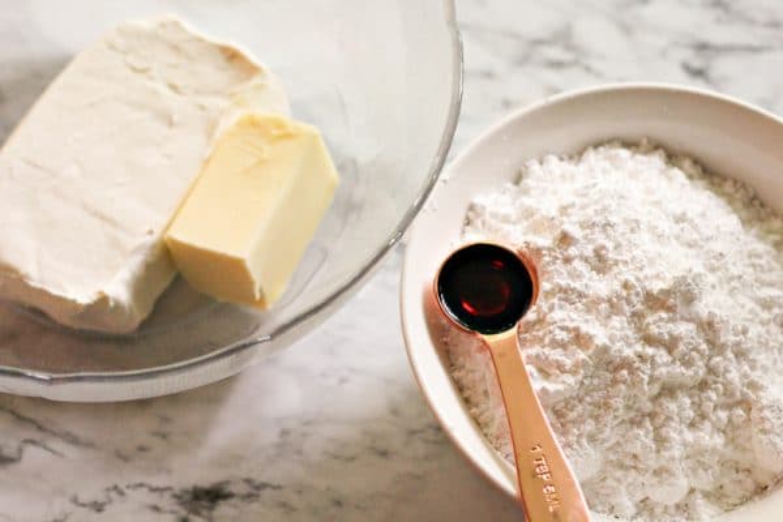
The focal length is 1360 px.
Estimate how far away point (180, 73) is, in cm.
45.6
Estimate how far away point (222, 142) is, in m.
0.434
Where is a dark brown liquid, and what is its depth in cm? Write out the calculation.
Position in the image: (486, 287)
Opposite edges: (439, 276), (531, 300)
Size in pixels = √((531 − 439)² + (300 − 276)²) = 95 px
Actual size ≈ 2.8 cm
Distance = focal length × actual size ÷ size in pixels = 1360 × 2.8 ÷ 95 = 40.1 cm
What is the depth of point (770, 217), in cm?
42.1
